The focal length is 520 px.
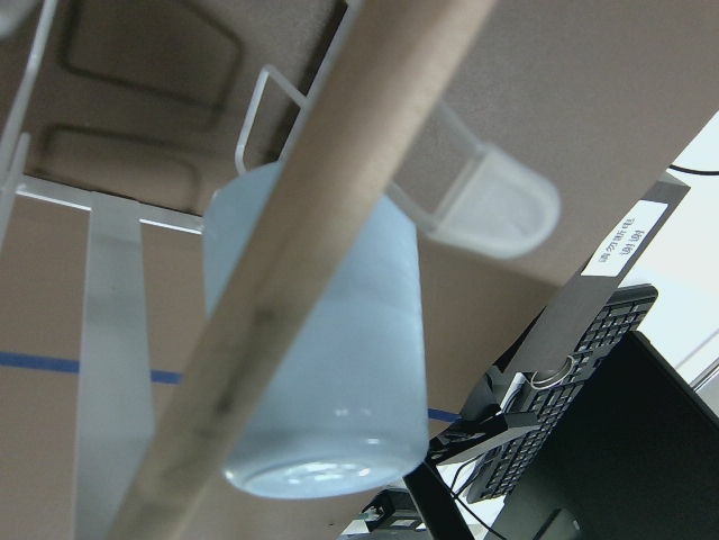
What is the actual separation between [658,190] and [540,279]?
0.142m

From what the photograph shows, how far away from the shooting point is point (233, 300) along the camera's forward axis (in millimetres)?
79

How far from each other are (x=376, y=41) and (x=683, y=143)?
36.5cm

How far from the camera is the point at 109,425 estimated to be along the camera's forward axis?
119 mm

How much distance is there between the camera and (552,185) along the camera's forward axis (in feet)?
1.085

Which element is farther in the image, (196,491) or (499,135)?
(499,135)

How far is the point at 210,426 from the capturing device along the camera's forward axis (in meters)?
0.086

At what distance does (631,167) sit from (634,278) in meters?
0.329

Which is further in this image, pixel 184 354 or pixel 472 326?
pixel 472 326

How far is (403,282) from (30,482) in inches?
12.57

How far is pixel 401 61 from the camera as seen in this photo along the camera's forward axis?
0.200ft

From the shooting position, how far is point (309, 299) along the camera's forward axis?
0.078 meters

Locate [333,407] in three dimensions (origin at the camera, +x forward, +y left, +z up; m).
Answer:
(0.121, 0.006, -0.033)

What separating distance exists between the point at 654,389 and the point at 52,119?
0.428 meters

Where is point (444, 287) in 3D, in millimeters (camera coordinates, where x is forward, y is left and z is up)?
(356, -57, -13)

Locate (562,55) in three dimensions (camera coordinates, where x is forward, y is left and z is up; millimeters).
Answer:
(274, -106, 112)

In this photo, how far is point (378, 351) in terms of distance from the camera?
13.1 centimetres

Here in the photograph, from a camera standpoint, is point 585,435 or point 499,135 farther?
point 585,435

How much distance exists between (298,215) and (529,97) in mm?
249

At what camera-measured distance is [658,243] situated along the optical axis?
1.971ft

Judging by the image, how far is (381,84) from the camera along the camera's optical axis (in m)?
0.063

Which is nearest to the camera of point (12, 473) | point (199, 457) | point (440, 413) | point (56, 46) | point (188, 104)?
point (199, 457)

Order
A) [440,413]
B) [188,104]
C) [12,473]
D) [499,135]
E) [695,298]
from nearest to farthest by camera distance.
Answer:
[188,104]
[499,135]
[12,473]
[440,413]
[695,298]
